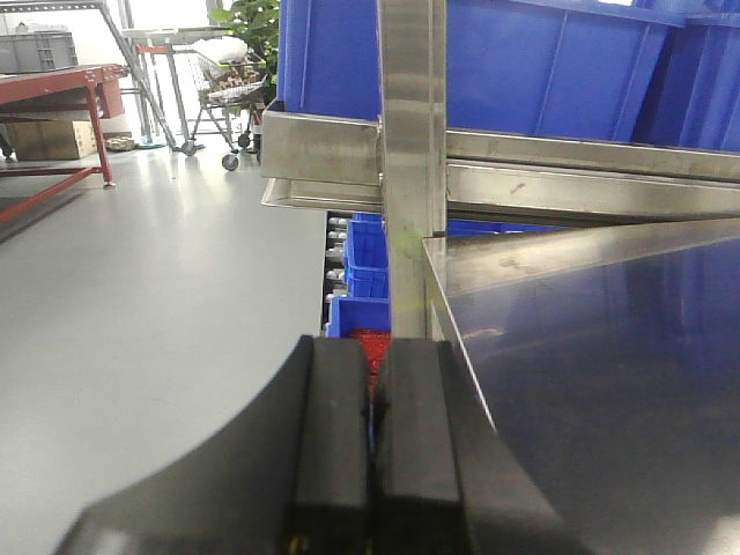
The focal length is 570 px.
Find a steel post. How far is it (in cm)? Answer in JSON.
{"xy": [412, 150], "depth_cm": 54.3}
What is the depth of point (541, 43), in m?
0.645
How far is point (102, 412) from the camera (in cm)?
147.2
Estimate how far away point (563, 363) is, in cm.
35.9
